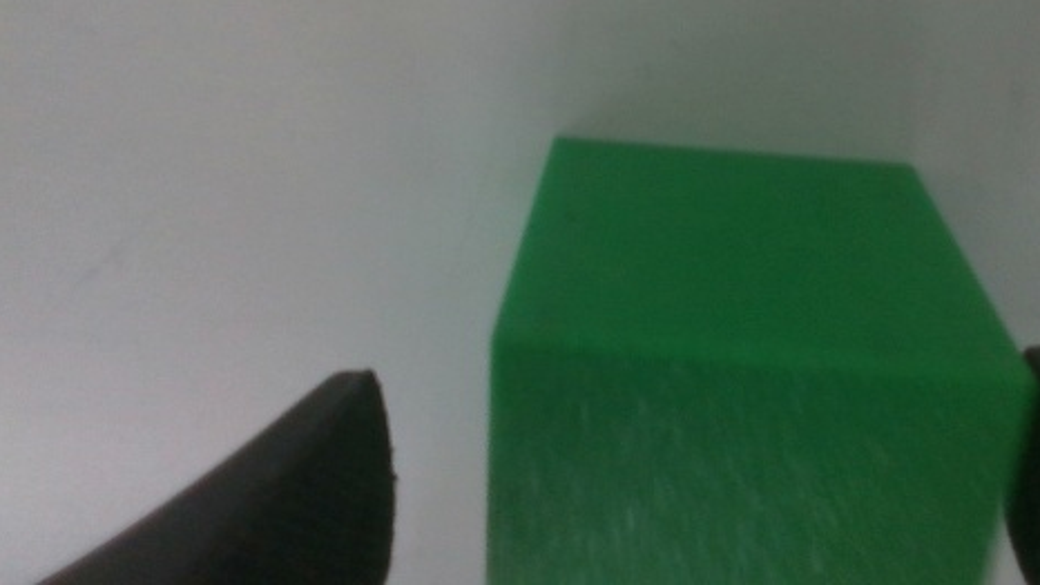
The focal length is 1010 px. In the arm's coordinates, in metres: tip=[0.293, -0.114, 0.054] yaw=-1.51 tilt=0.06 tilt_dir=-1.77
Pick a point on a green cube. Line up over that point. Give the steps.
Green cube: at (753, 365)
Spot straight below the gripper: (706, 446)
Offset right in the image: about 0.004 m
Offset up in the image: about 0.021 m
Image right, in the arm's axes = (cos(yaw), sin(yaw)) = (cos(-1.51), sin(-1.51)) = (0.061, -0.998)
Image up, in the arm's axes = (-sin(yaw), cos(yaw)) = (0.998, 0.061)
Move = offset right * image right + offset up * image up = 0.004 * (0.061, -0.998) + 0.021 * (0.998, 0.061) = (0.021, -0.003) m
New position = tip + move = (0.293, -0.114) + (0.021, -0.003) = (0.314, -0.117) m
Length of the move = sqrt(0.021^2 + (-0.003)^2) = 0.021 m
Already lined up (within 0.02 m)? 0.021 >= 0.02, so no
